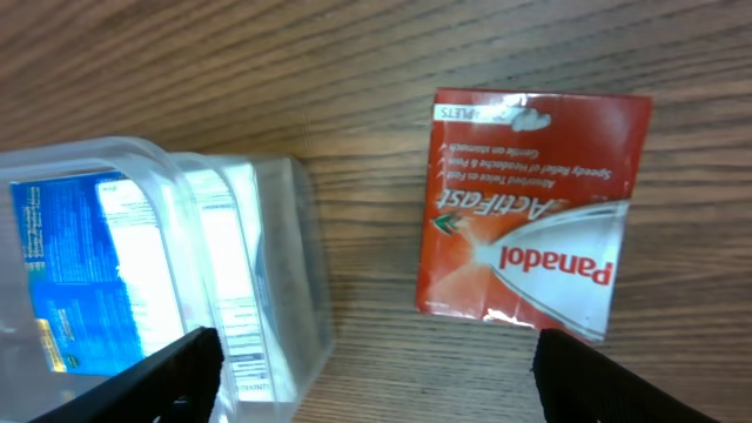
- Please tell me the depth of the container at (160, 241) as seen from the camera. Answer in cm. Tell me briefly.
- The scene depth at the container at (160, 241) is 15.7 centimeters.
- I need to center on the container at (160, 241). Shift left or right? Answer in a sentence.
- Horizontally, the container at (160, 241) is offset from the gripper to the left.
